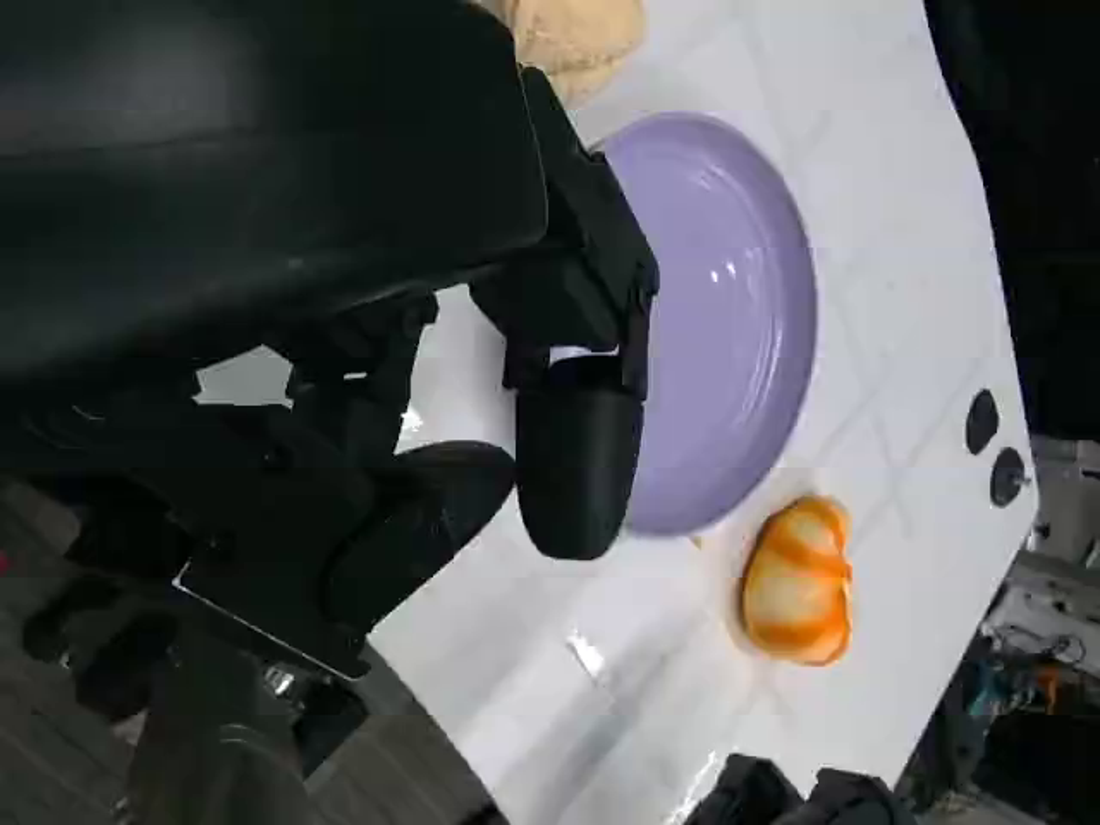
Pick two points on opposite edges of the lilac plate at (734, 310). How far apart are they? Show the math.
Actual size ≈ 19.1 cm
Edge pixels: (701, 115), (728, 511)
Size in the image = √((728 - 701)² + (511 - 115)²) = 397 px
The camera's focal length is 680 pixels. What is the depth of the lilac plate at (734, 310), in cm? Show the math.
Depth = focal length · actual size / size in the image = 680 · 19.1 / 397 = 32.7 cm
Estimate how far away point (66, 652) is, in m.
0.672
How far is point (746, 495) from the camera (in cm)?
35.2
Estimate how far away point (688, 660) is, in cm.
38.2
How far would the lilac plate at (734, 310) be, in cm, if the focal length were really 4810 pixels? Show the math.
Depth = focal length · actual size / size in the image = 4810 · 19.1 / 397 = 231.4 cm
